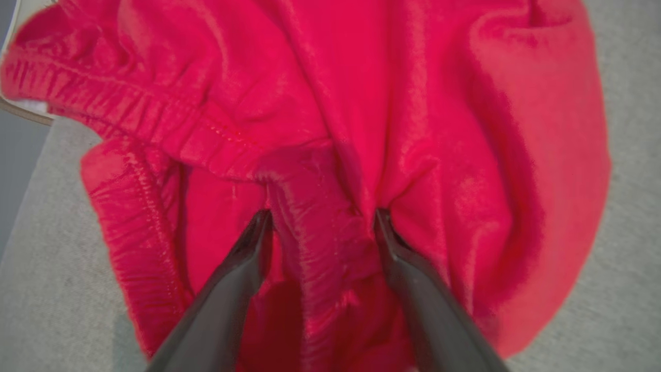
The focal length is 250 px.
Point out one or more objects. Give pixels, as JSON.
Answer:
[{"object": "garment", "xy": [464, 154]}]

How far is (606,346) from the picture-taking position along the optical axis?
0.089 m
